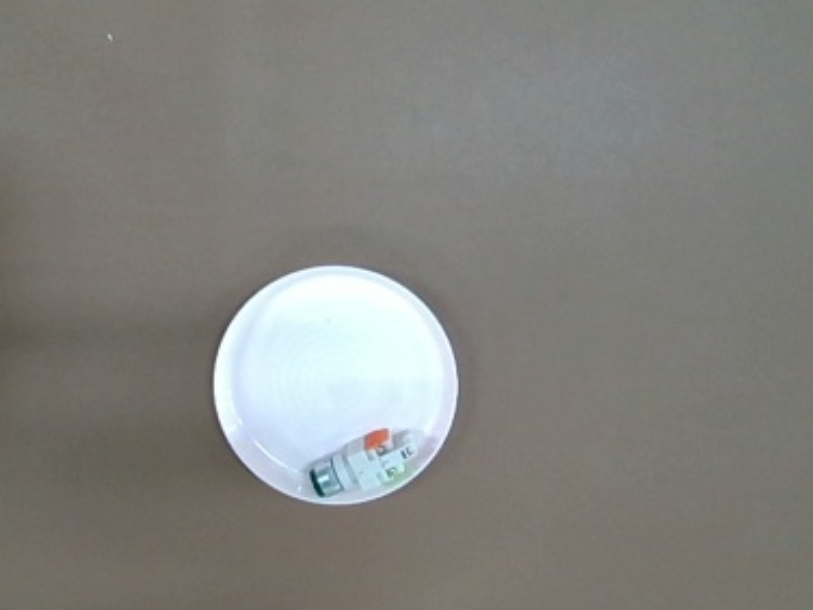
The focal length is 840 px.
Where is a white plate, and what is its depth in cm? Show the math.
Pixel: (299, 349)
Endpoints: (212, 386), (457, 386)
Size in the image = 457 - 212 = 245 px
Physical size ~ 18.5 cm
Depth = focal length * physical size / size in the image = 840 * 18.5 / 245 = 63.4 cm
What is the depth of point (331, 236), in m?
0.63
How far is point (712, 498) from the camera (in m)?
0.65
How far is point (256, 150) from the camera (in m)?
0.63
